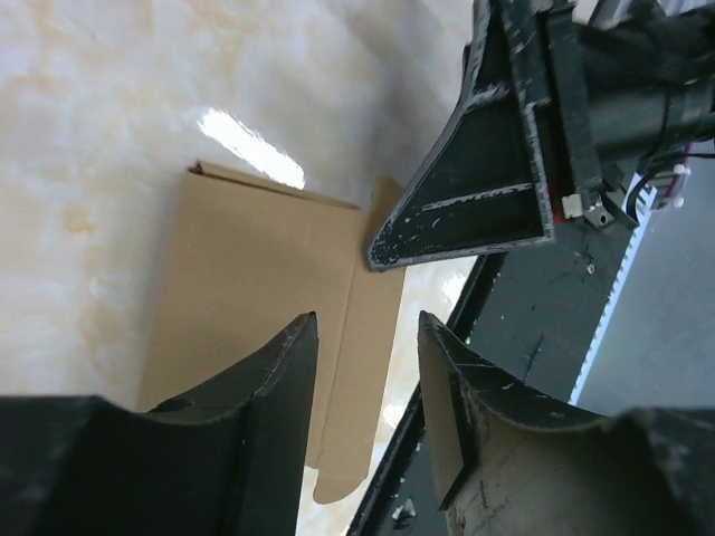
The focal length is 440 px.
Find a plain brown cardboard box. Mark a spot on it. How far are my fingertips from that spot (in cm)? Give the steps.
Where the fingertips would meet: pixel (366, 325), depth ≈ 14.9 cm
Plain brown cardboard box: pixel (264, 251), depth ≈ 21.9 cm
Forward = object depth - fingertip depth = 21.9 - 14.9 = 7.0 cm
Right of the fingertips ≈ -5.1 cm
Down from the fingertips ≈ -2.8 cm
Straight-line distance = sqrt(forward^2 + right^2 + down^2) = sqrt(7.0^2 + (-5.1)^2 + (-2.8)^2) = 9.1 cm
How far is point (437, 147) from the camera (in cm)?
18.4
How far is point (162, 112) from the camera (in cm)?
20.5
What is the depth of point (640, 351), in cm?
38.1
